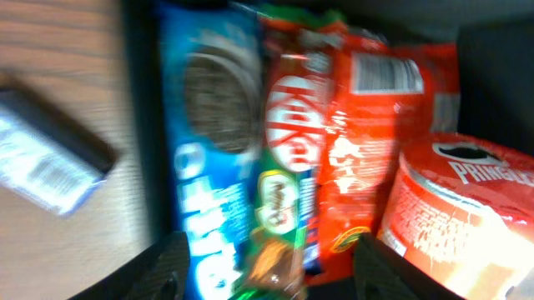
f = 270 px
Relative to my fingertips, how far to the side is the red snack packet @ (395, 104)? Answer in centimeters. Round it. About 7 centimeters to the right, I think.
